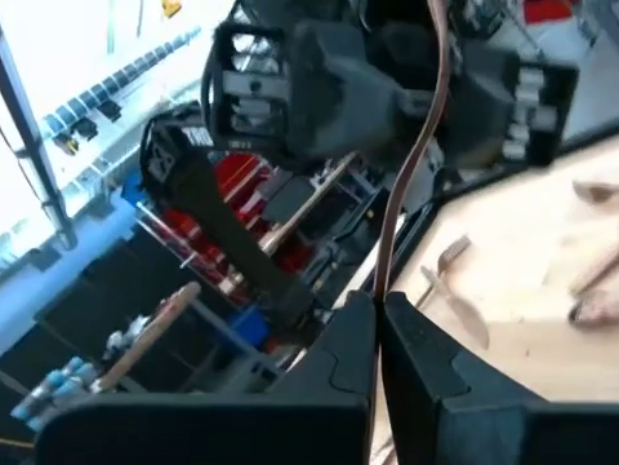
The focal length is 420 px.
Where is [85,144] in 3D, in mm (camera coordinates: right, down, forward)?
(-2232, -884, 4302)

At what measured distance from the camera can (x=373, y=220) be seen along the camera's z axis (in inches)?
107.34

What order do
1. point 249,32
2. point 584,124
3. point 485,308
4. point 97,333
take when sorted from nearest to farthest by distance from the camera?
point 249,32, point 485,308, point 584,124, point 97,333

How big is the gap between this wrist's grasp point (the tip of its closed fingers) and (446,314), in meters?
0.465

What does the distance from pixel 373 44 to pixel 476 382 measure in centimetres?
18.7

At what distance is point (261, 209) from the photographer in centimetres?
357.1

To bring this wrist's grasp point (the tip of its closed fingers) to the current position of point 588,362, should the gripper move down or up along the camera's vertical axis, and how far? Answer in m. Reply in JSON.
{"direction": "down", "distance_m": 0.088}

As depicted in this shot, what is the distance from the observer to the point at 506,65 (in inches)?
7.34

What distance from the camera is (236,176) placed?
12.706 ft

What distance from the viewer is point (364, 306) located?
3.64 inches

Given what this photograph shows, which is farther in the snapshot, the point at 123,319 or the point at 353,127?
the point at 123,319

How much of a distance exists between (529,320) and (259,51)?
1.216 feet

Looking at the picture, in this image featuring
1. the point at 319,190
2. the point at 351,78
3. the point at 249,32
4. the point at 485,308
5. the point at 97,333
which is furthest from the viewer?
the point at 97,333

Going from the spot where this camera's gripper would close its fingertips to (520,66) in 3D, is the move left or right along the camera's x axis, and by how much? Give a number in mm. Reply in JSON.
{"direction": "right", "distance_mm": 83}

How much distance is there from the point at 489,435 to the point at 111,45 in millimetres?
4779

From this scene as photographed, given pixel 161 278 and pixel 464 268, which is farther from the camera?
pixel 161 278

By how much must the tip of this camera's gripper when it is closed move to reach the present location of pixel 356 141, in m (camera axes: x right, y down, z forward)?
(0.001, -0.055, 0.055)

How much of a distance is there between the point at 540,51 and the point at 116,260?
4.751m

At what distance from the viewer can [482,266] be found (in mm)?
549

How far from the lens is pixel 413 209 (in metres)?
0.863

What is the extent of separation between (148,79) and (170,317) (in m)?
2.966

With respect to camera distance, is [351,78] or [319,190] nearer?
[351,78]

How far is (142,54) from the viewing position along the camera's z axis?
168.29 inches

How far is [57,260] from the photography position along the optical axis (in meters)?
4.147

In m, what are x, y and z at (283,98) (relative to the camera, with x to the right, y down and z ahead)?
(-0.012, -0.064, 0.202)

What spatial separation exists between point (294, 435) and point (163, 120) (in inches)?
17.83

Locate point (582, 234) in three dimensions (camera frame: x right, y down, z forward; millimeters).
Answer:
(303, 2, 442)
